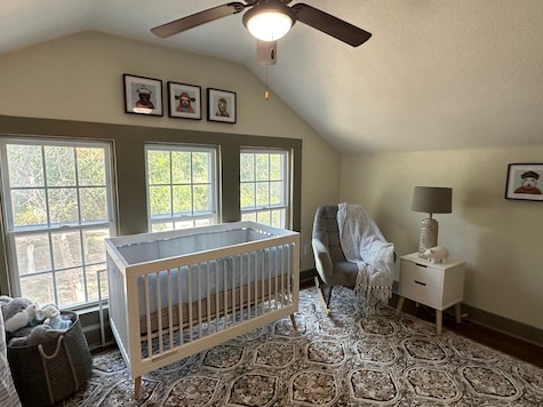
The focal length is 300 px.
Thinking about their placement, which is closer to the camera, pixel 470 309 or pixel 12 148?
pixel 12 148

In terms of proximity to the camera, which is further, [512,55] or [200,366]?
[200,366]

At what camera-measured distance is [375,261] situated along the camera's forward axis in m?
2.84

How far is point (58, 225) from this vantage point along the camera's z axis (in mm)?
2192

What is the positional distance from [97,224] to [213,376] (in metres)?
1.44

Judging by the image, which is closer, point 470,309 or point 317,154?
point 470,309

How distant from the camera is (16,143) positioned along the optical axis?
200 cm

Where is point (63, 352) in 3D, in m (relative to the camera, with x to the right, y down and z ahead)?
(-1.27, 0.91, 1.78)

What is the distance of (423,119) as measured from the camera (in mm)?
2649

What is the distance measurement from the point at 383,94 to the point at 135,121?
6.70ft

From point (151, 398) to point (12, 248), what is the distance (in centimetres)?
140

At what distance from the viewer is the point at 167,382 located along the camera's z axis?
1.96 metres

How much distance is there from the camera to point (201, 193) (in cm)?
289

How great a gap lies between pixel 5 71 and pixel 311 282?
338 cm

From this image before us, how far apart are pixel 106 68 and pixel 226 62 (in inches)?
42.2

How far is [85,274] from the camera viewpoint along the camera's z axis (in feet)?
7.66

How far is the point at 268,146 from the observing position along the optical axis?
10.5ft

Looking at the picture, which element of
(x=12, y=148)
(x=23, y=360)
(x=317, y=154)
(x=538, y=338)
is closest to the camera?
(x=23, y=360)

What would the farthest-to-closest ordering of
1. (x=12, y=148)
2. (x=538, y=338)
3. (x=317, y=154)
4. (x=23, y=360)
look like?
(x=317, y=154)
(x=538, y=338)
(x=12, y=148)
(x=23, y=360)

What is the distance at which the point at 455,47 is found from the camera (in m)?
1.87

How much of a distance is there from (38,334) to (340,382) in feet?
6.22

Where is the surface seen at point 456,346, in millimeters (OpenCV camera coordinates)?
(1446, 1127, 2403)

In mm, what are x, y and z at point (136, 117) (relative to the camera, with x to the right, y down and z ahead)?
(-1097, -697, 2398)
